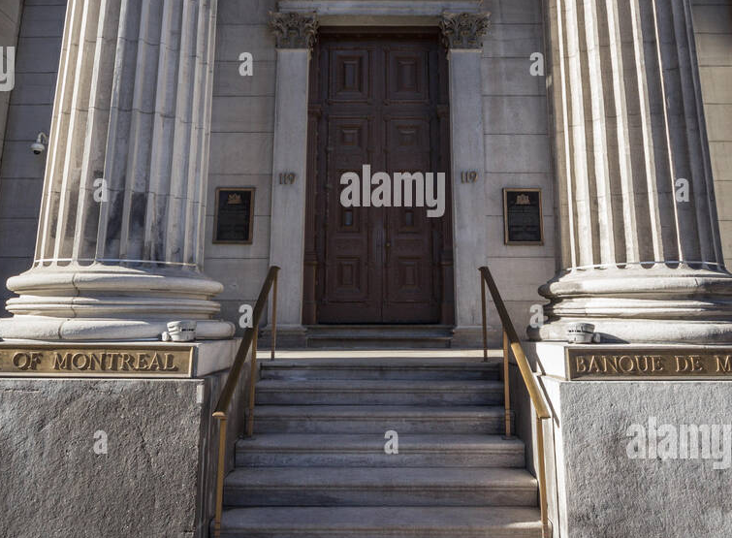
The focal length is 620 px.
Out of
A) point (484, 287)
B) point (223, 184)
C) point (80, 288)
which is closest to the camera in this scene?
point (80, 288)

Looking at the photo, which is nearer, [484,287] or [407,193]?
[484,287]

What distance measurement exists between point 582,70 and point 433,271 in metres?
4.75

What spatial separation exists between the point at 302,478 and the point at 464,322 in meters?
4.44

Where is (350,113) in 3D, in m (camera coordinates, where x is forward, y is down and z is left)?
(9.98, -2.55, 0.24)

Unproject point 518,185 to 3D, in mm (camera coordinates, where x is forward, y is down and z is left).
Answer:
(9355, -1296, -2356)

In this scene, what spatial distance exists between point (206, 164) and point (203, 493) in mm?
2952

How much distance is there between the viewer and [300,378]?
21.9 ft

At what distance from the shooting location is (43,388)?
461 cm

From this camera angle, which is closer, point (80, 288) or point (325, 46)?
point (80, 288)

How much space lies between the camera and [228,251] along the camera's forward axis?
9539 millimetres

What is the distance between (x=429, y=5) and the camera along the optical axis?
32.0ft

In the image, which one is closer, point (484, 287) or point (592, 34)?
point (592, 34)

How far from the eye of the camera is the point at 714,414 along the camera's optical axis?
442 centimetres

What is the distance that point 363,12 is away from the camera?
32.3 ft

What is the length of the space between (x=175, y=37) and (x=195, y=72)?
341 mm

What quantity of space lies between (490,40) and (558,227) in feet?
16.7

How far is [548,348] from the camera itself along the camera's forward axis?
16.5 feet

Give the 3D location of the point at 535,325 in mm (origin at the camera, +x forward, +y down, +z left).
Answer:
(5861, 526, -1628)

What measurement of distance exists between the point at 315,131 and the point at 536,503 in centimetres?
673

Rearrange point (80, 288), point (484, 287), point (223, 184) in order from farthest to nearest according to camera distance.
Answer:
1. point (223, 184)
2. point (484, 287)
3. point (80, 288)

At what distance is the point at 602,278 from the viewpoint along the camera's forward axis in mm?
4953

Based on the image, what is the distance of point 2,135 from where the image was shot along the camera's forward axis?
9.65 metres
